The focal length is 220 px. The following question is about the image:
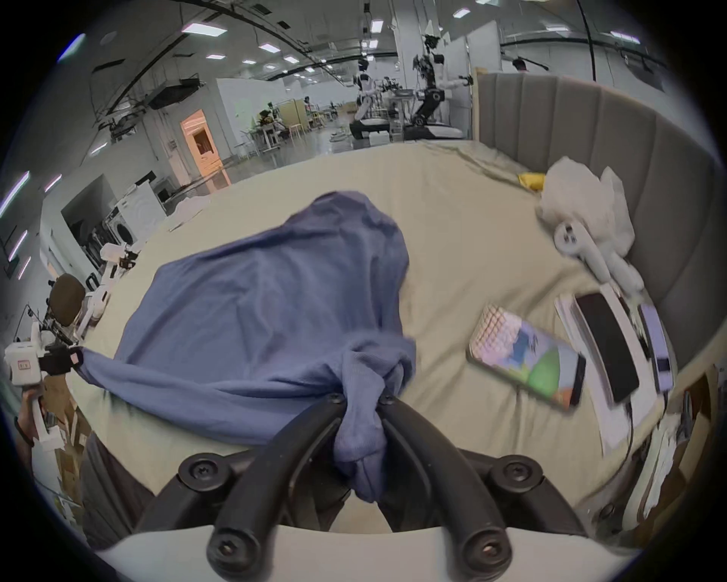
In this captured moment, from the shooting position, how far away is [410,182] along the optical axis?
478 mm

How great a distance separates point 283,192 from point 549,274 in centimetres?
68.0

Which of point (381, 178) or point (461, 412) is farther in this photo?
point (381, 178)

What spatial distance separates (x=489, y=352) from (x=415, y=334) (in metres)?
0.08

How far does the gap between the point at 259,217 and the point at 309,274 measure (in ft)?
1.02

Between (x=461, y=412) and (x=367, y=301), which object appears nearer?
(x=461, y=412)

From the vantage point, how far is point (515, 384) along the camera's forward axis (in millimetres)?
168

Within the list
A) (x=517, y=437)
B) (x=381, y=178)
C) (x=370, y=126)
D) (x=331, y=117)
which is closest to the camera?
(x=517, y=437)

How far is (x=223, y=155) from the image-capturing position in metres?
5.01

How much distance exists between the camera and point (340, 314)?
252mm

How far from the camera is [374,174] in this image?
0.55 meters

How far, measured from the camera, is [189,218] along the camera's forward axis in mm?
690

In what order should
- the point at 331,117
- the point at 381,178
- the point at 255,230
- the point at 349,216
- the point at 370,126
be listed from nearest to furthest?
the point at 349,216
the point at 255,230
the point at 381,178
the point at 370,126
the point at 331,117

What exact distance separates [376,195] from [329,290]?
28.3 cm

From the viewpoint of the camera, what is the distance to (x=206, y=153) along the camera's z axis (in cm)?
473.4

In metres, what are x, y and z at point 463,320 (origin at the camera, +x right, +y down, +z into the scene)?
(0.114, 0.033, 0.227)

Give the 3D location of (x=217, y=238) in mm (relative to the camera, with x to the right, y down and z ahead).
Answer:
(-383, -137, 468)

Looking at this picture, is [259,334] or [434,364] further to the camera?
[259,334]

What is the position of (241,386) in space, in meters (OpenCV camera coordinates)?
(-0.109, 0.085, 0.161)

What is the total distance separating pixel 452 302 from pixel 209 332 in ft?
1.09

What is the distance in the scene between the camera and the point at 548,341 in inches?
7.11

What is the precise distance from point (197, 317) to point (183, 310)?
5.3cm

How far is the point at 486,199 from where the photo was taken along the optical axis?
1.280 ft
